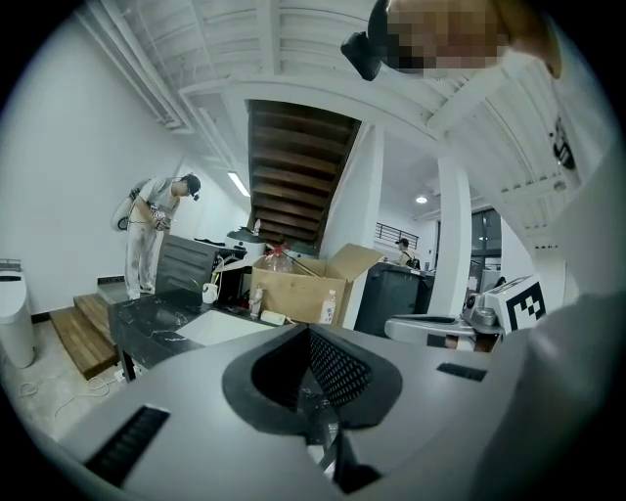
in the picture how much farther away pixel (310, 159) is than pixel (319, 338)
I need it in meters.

1.740 metres.

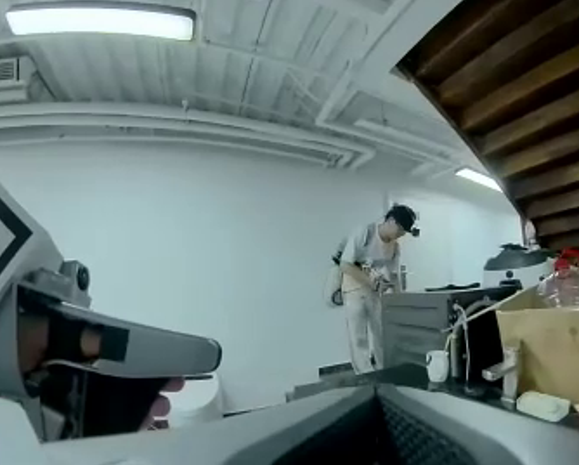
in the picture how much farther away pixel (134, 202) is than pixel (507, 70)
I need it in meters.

1.146 metres.

